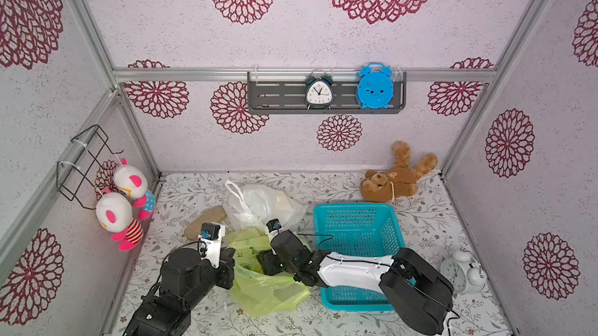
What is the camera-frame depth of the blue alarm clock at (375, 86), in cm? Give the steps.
Opposite edges: (375, 62), (375, 109)
Real span ≈ 15.0 cm
Span in pixels = 109 − 62 = 47 px
Focal length ≈ 310 px
Depth = focal length × real span ÷ span in pixels = 310 × 15.0 ÷ 47 = 98.9 cm
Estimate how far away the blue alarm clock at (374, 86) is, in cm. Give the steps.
Opposite edges: (356, 86), (393, 86)
Real span ≈ 11.3 cm
Span in pixels = 393 − 356 = 37 px
Depth = focal length × real span ÷ span in pixels = 310 × 11.3 ÷ 37 = 94.7 cm
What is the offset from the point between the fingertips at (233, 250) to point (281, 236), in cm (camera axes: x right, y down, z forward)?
11.6, -3.3, 0.0
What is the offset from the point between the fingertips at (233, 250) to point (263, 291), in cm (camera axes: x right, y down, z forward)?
7.4, 9.1, -3.6
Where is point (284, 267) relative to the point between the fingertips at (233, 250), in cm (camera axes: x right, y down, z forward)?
12.4, 5.3, 4.7
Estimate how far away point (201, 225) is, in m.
0.63
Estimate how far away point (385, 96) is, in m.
0.91
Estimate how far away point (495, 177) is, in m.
1.00
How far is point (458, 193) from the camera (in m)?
1.22
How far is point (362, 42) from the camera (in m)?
0.89
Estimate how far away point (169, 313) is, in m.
0.53
